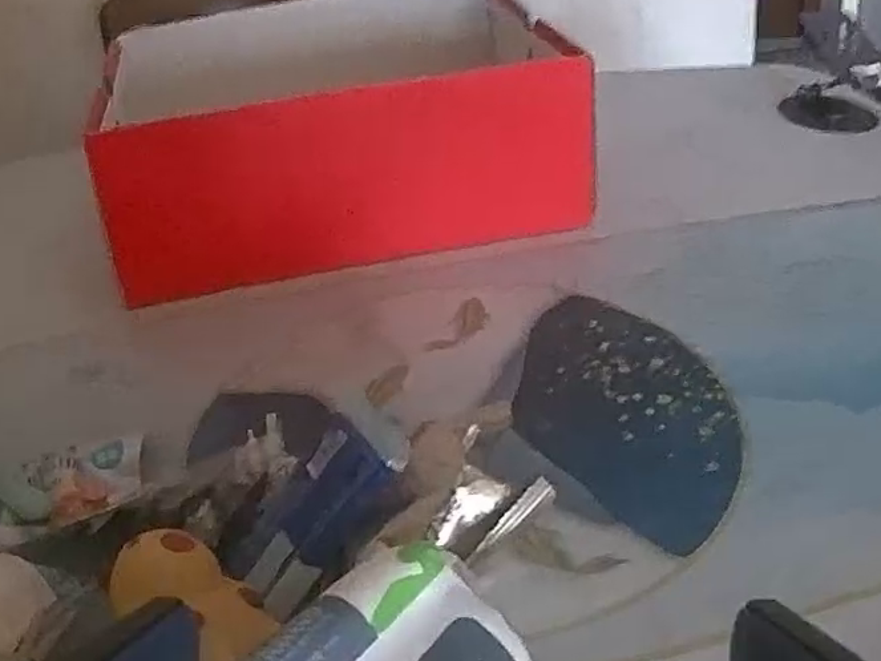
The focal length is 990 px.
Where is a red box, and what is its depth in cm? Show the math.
Position in the image: (429, 117)
Edges: (92, 176), (595, 88)
Apparent span = √((595 - 92)² + (176 - 88)²) = 511 px
Real span ≈ 27.7 cm
Distance from the camera = focal length × real span / apparent span = 990 × 27.7 / 511 = 53.7 cm
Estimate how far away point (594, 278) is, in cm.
53.7
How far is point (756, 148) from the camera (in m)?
0.680
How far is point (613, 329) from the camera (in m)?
0.496
